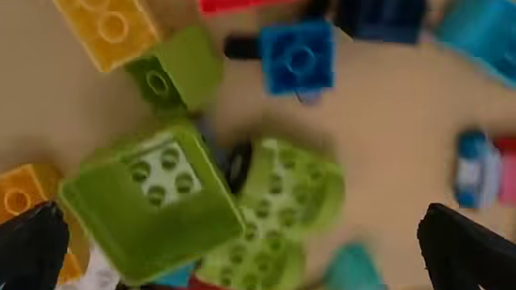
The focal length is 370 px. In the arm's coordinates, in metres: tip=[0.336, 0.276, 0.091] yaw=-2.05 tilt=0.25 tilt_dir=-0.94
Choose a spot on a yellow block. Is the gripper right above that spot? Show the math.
Yellow block: at (101, 9)
Spot straight below the gripper: (217, 105)
Gap right in the image ≈ -0.052 m
Gap up in the image ≈ 0.054 m
Image right, in the arm's axes = (cos(yaw), sin(yaw)) = (cos(-2.05), sin(-2.05)) = (-0.461, -0.887)
Image up, in the arm's axes = (-sin(yaw), cos(yaw)) = (0.887, -0.461)
Move = gap right × image right + gap up × image up = -0.052 × (-0.461, -0.887) + 0.054 × (0.887, -0.461) = (0.072, 0.021) m
Goal = tip + move = (0.336, 0.276) + (0.072, 0.021) = (0.408, 0.297) m
Distance to move = √(0.072² + 0.021²) = 0.075 m
Lined up (within 0.02 m)? 0.075 ≥ 0.02, so no
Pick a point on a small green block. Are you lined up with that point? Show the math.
Small green block: at (189, 68)
Spot straight below the gripper: (217, 105)
Gap right in the image ≈ -0.013 m
Gap up in the image ≈ 0.026 m
Image right, in the arm's axes = (cos(yaw), sin(yaw)) = (cos(-2.05), sin(-2.05)) = (-0.461, -0.887)
Image up, in the arm's axes = (-sin(yaw), cos(yaw)) = (0.887, -0.461)
Move = gap right × image right + gap up × image up = -0.013 × (-0.461, -0.887) + 0.026 × (0.887, -0.461) = (0.029, 0.000) m
Goal = tip + move = (0.336, 0.276) + (0.029, 0.000) = (0.365, 0.276) m
Distance to move = √(0.029² + 0.000²) = 0.029 m
Lined up (within 0.02 m)? 0.029 ≥ 0.02, so no
